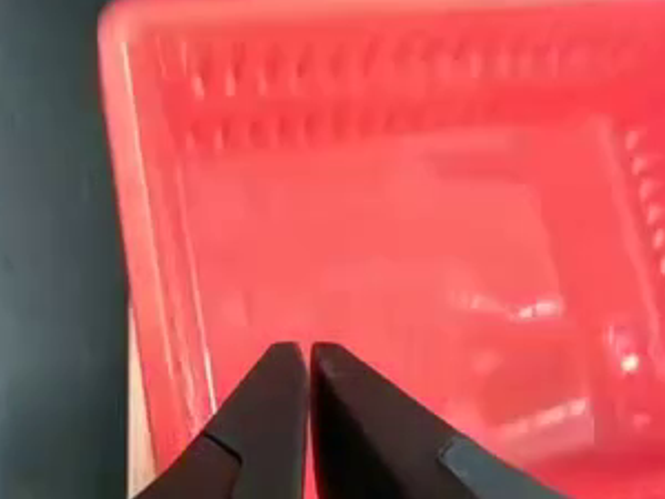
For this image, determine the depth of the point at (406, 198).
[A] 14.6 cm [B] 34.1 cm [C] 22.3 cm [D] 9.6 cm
C
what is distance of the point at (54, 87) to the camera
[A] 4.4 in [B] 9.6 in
B
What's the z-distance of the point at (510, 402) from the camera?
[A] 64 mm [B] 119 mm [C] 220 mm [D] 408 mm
C
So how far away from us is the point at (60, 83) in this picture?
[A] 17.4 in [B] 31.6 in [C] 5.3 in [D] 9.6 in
D
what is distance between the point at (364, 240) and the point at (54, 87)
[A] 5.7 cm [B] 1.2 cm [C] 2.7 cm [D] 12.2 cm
D
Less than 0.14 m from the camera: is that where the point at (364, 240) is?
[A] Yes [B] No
B
